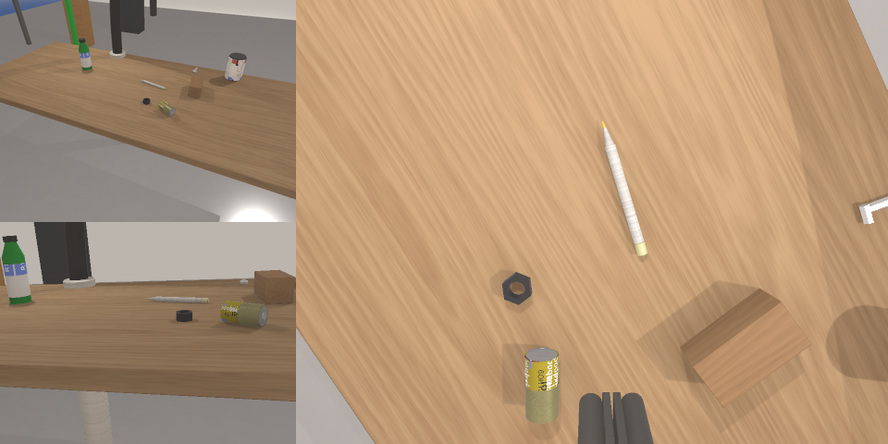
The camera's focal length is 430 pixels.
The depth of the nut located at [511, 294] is 41.4 cm.
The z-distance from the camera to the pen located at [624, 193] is 40.8 cm.
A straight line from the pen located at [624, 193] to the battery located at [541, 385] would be 19.5 cm long.
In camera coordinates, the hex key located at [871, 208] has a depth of 42.3 cm.
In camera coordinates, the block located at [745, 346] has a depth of 39.1 cm.
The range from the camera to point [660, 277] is 42.9 cm.
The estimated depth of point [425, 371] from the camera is 42.8 cm.
